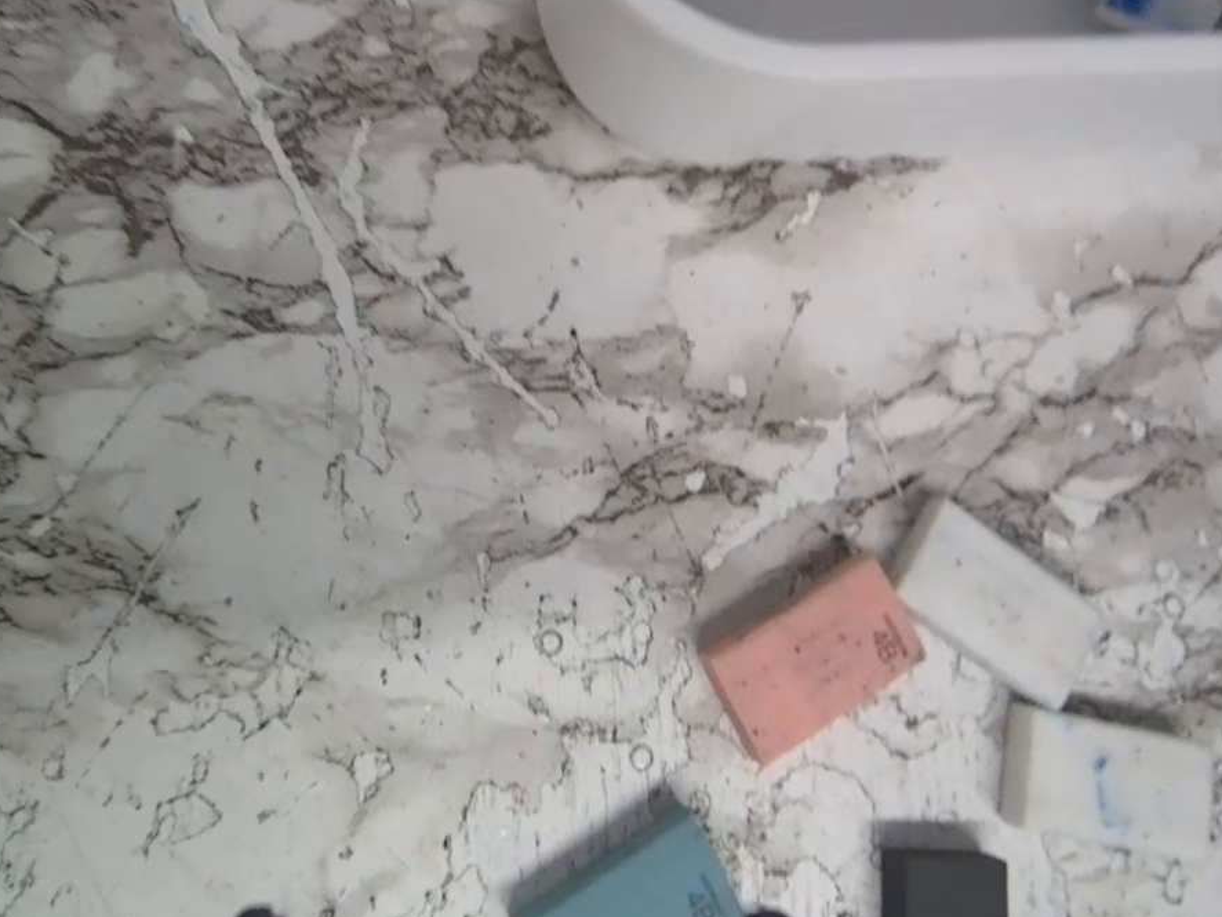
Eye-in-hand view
**If you crop this photo from the top edge downward, is the blue eraser located at 626,914 the last of the two to be cut away, compared with the pink eraser located at 813,655?**
yes

**Which way, right or left, should the view swing so the shot moves off the blue eraser located at 626,914 and onto the pink eraser located at 813,655?**
right

**If the photo were cut vertically halfway between the pink eraser located at 813,655 and the blue eraser located at 626,914, would the pink eraser located at 813,655 be on the right or left piece?**
right

